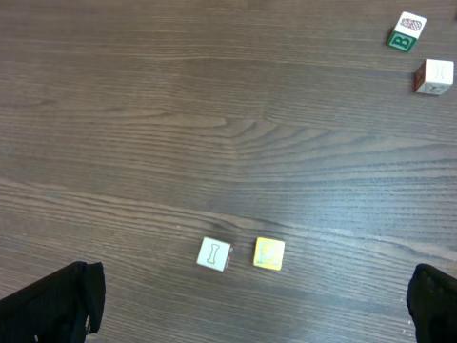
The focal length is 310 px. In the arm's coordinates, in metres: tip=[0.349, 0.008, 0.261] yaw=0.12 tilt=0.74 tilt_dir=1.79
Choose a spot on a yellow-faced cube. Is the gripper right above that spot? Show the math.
Yellow-faced cube: at (269, 247)
Where the gripper would land: (264, 266)
Gap right in the picture ≈ 0.006 m
Gap up in the picture ≈ 0.020 m
Picture right, in the arm's axes = (cos(yaw), sin(yaw)) = (cos(0.12), sin(0.12)) = (0.993, 0.120)
Picture up, in the arm's axes = (-sin(yaw), cos(yaw)) = (-0.120, 0.993)
Move = gap right · picture right + gap up · picture up = 0.006 · (0.993, 0.120) + 0.020 · (-0.120, 0.993) = (0.004, 0.021) m
Goal = tip + move = (0.349, 0.008) + (0.004, 0.021) = (0.353, 0.029) m
Length of the move = √(0.004² + 0.021²) = 0.021 m
Lined up (within 0.02 m)? 0.021 ≥ 0.02, so no
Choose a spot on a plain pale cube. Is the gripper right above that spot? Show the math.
Plain pale cube: at (435, 71)
Where the gripper would land: (264, 266)
Gap right in the picture ≈ 0.200 m
Gap up in the picture ≈ 0.217 m
Picture right, in the arm's axes = (cos(yaw), sin(yaw)) = (cos(0.12), sin(0.12)) = (0.993, 0.120)
Picture up, in the arm's axes = (-sin(yaw), cos(yaw)) = (-0.120, 0.993)
Move = gap right · picture right + gap up · picture up = 0.200 · (0.993, 0.120) + 0.217 · (-0.120, 0.993) = (0.173, 0.239) m
Goal = tip + move = (0.349, 0.008) + (0.173, 0.239) = (0.522, 0.247) m
Length of the move = √(0.173² + 0.239²) = 0.295 m
Lined up (within 0.02 m)? 0.295 ≥ 0.02, so no
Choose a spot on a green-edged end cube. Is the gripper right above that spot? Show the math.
Green-edged end cube: at (401, 42)
Where the gripper would land: (264, 266)
Gap right in the picture ≈ 0.176 m
Gap up in the picture ≈ 0.271 m
Picture right, in the arm's axes = (cos(yaw), sin(yaw)) = (cos(0.12), sin(0.12)) = (0.993, 0.120)
Picture up, in the arm's axes = (-sin(yaw), cos(yaw)) = (-0.120, 0.993)
Move = gap right · picture right + gap up · picture up = 0.176 · (0.993, 0.120) + 0.271 · (-0.120, 0.993) = (0.142, 0.290) m
Goal = tip + move = (0.349, 0.008) + (0.142, 0.290) = (0.491, 0.298) m
Length of the move = √(0.142² + 0.290²) = 0.323 m
Lined up (within 0.02 m)? 0.323 ≥ 0.02, so no
